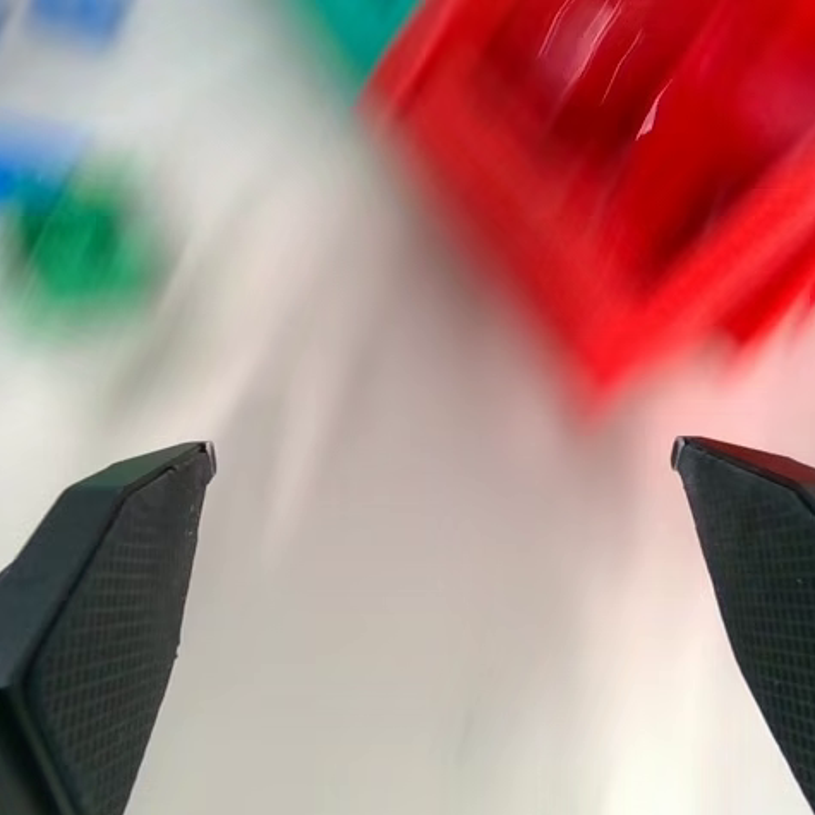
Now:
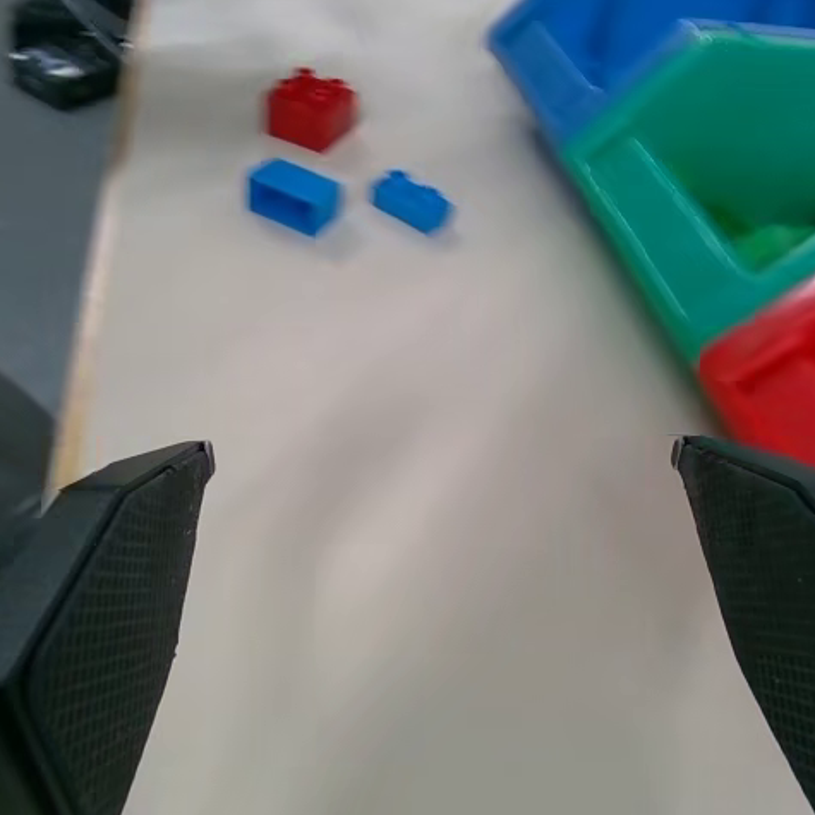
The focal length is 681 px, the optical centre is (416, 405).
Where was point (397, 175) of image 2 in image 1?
out of view
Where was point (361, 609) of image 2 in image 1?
[67, 438]
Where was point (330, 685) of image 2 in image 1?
[41, 508]
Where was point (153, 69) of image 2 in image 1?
out of view
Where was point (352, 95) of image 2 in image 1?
out of view
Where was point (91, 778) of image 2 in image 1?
on the gripper
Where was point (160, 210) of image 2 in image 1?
out of view
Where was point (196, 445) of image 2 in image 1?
on the gripper
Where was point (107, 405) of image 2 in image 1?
out of view
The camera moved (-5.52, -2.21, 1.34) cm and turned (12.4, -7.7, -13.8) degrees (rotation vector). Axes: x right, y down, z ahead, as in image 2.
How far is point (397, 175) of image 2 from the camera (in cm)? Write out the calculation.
Match in image 1: out of view, so can't triangulate
Estimated depth ≈ 28.0 cm
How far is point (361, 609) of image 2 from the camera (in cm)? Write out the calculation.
Match in image 1: (67, 438)
Lens distortion: small
Without the rotation = (67, 438) rotated by (-12.4, 7.7, 13.8) degrees = (154, 510)
Shift in x = 154 - 361 = -207 px
Pixels from centre = 154 - 416 = -262 px
Depth = (focal length × move right - pixels from centre × move ahead) / shift = (681 × (-5.52) - (-262) × 1.34) / (-207) = (-3759.12 - (-351.08)) / (-207) = -3408.04 / (-207) = 16.5 cm
